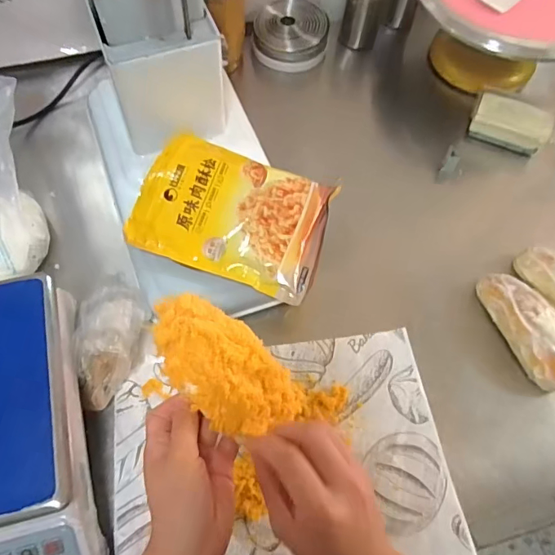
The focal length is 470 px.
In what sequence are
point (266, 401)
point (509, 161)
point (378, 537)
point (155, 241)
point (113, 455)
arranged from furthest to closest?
point (509, 161) > point (155, 241) > point (113, 455) > point (266, 401) > point (378, 537)

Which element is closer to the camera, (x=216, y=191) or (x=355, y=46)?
(x=216, y=191)

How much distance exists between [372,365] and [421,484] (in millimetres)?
138

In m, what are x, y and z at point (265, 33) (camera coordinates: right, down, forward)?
(-0.021, -0.398, 0.791)

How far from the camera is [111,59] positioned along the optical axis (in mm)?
511

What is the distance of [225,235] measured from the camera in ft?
1.820

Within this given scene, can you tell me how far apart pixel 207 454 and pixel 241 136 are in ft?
1.498

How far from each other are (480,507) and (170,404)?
0.364 metres

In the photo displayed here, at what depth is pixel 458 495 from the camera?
20.43 inches

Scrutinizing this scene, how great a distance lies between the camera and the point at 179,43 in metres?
0.529

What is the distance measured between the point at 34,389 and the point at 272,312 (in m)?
0.284

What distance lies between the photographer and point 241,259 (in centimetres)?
54.4

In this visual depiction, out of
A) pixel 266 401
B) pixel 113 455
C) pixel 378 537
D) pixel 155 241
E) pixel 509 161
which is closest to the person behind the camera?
pixel 378 537

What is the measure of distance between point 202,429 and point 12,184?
36.9cm

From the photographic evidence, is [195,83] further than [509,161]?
No

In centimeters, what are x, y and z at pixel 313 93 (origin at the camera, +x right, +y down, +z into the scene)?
(6.6, -34.2, 90.2)

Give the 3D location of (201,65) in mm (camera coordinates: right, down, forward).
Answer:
(-90, -246, 555)

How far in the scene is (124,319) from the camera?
19.41 inches

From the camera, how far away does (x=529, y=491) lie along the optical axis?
20.48 inches

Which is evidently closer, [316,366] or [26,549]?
[26,549]

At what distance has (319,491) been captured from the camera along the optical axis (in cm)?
28.8

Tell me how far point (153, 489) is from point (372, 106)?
31.97 inches

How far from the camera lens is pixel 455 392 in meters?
0.566
